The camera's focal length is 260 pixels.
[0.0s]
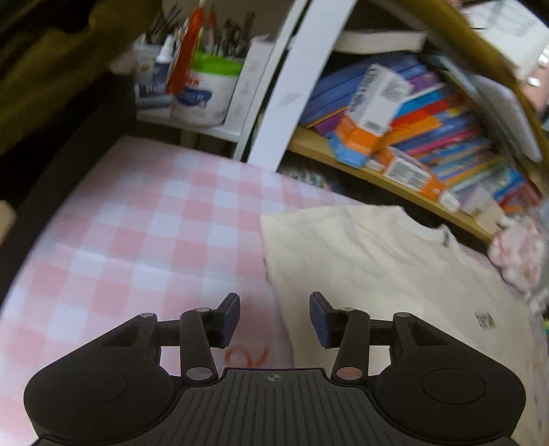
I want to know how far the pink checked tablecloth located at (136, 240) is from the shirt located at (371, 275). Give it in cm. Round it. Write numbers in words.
twenty-two centimetres
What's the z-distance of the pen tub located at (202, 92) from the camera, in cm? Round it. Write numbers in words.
thirty centimetres
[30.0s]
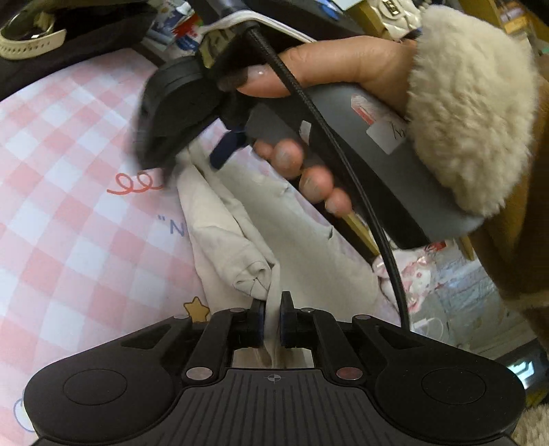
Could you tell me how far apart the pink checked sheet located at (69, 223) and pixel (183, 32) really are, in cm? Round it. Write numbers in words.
thirty-seven centimetres
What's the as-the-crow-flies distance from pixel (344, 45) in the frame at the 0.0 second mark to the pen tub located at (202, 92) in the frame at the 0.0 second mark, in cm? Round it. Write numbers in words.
nineteen centimetres
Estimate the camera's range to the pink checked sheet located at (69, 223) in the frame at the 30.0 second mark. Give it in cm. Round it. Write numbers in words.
thirteen centimetres
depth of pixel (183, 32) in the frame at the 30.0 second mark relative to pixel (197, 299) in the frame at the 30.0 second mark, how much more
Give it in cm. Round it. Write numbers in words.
eleven centimetres
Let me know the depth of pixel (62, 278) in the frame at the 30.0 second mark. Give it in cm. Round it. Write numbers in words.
twelve centimetres
